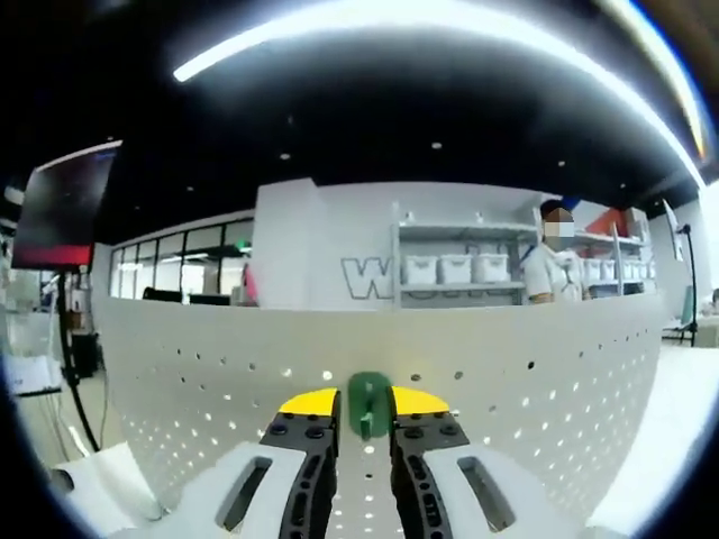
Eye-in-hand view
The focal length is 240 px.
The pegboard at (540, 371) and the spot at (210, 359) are 22.6cm apart.
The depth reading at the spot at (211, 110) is 152.8cm.
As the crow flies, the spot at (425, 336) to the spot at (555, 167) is 339.8cm.
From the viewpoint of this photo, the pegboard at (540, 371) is 11.5cm away.
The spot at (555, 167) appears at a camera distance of 204.9cm.
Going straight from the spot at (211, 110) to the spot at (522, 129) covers 311.7cm.
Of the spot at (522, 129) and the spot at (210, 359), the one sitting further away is the spot at (522, 129).
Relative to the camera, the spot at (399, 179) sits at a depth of 283.2cm.
